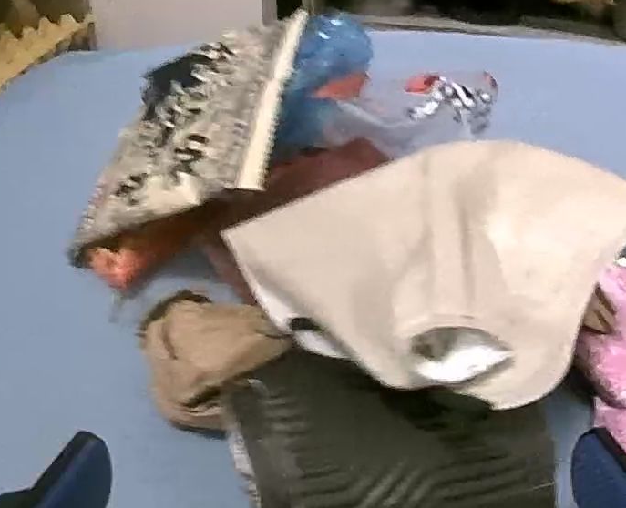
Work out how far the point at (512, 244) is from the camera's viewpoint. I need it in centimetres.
13.4

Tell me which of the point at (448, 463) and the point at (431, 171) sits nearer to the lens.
point at (448, 463)

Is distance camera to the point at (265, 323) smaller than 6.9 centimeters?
No

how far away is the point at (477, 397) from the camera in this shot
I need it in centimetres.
11.2

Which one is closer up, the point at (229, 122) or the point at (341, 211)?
point at (341, 211)

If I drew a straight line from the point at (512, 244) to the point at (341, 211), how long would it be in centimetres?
4.8

